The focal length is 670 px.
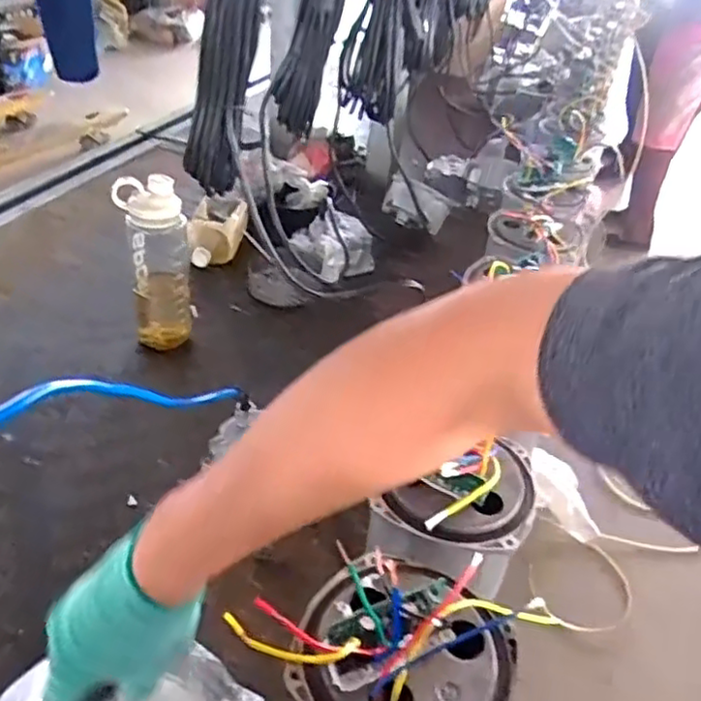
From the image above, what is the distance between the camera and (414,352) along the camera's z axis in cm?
36.3

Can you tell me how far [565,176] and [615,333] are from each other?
0.917m

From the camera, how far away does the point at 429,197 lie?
54.29 inches

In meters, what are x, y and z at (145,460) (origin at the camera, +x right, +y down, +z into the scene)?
(-0.258, 0.139, 0.845)

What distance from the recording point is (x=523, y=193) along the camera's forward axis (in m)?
1.102

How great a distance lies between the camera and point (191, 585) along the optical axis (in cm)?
42.9

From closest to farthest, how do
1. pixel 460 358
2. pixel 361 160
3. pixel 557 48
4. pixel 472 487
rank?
1. pixel 460 358
2. pixel 472 487
3. pixel 361 160
4. pixel 557 48

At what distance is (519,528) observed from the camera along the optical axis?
519mm

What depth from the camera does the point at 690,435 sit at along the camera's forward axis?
0.853 feet

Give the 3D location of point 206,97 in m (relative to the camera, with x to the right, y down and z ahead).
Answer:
(-0.150, -0.265, 0.701)

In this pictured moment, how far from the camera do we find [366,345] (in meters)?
0.369

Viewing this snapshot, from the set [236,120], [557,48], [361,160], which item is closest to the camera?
[236,120]

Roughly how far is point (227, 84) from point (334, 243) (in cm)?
52.3

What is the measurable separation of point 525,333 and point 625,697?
169.3cm

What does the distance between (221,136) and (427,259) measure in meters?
0.711

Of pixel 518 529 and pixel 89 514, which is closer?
pixel 518 529

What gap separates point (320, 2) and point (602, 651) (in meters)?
1.630

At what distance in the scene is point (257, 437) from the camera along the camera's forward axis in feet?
1.283

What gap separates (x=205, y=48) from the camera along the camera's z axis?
680 millimetres

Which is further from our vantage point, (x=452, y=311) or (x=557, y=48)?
(x=557, y=48)

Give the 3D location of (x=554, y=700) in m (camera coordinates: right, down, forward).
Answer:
(0.515, 0.885, 1.694)

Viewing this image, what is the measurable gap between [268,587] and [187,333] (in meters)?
0.449
